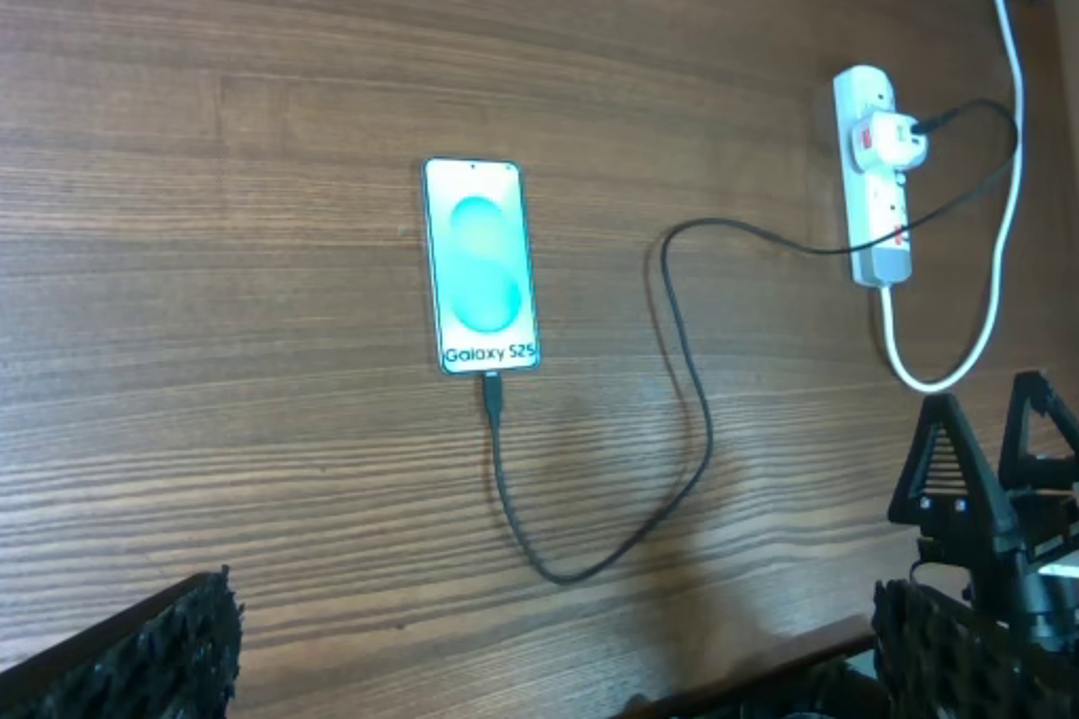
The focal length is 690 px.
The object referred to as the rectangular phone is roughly 143 millimetres long.
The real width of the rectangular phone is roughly 70 millimetres.
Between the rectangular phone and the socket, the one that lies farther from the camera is the socket.
